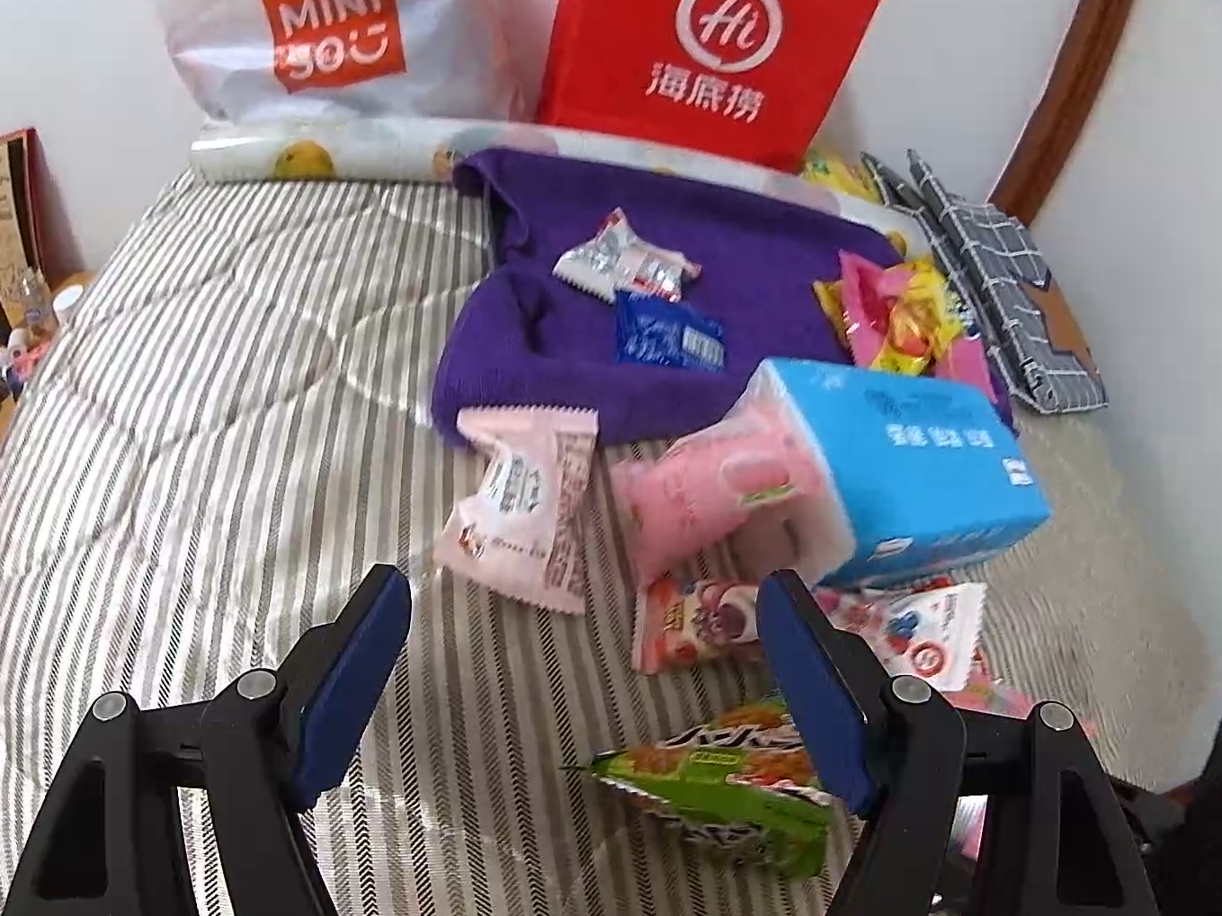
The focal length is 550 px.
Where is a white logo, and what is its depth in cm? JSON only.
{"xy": [750, 13], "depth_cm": 31.5}
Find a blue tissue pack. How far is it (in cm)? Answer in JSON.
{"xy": [660, 331], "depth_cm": 25.1}
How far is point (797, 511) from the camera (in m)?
0.179
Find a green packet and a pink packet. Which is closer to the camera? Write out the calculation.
Green packet: at (735, 781), depth ≈ 10.9 cm
Pink packet: at (510, 538), depth ≈ 17.7 cm
Comparison: 10.9 < 17.7
Closer to the camera: green packet
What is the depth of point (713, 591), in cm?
17.6
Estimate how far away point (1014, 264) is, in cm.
49.0
